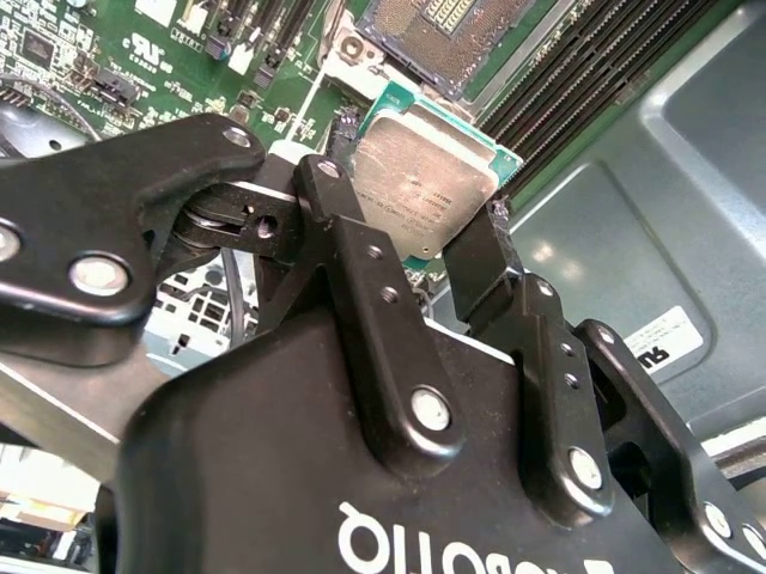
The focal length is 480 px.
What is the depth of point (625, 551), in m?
0.077
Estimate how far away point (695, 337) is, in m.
0.142
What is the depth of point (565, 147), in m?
0.219
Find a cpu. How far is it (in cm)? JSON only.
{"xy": [424, 166], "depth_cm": 14.3}
